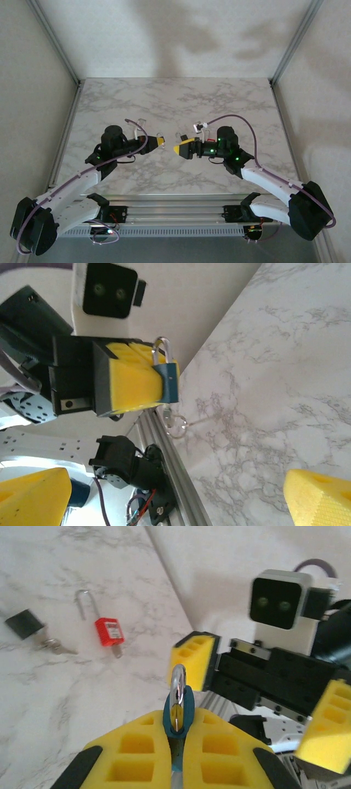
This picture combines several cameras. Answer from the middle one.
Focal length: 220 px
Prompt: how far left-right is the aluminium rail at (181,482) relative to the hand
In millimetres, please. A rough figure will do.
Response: right: 8 millimeters

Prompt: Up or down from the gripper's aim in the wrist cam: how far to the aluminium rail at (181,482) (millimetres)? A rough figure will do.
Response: down: 257 millimeters

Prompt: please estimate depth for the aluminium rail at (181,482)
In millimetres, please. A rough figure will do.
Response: 420 millimeters

